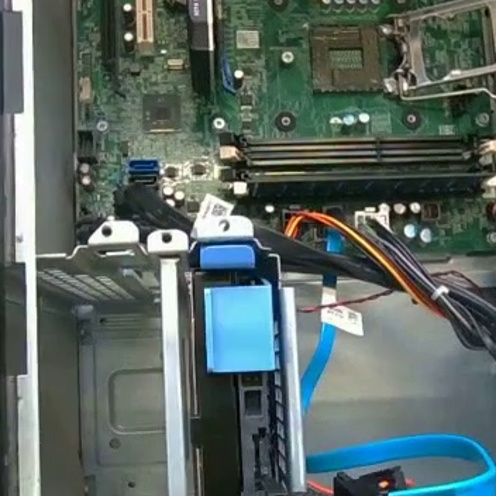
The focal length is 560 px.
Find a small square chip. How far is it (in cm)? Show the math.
Location: (159, 106)
Edges: (143, 113), (179, 113)
Apparent size = 179 - 143 = 36 px
Actual size ~ 2.1 cm
Depth = focal length * actual size / apparent size = 560 * 2.1 / 36 = 32.7 cm
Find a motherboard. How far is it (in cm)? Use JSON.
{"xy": [238, 90], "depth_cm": 32.5}
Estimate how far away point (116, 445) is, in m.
0.316
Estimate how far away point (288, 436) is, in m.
0.179
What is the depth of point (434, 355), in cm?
33.7
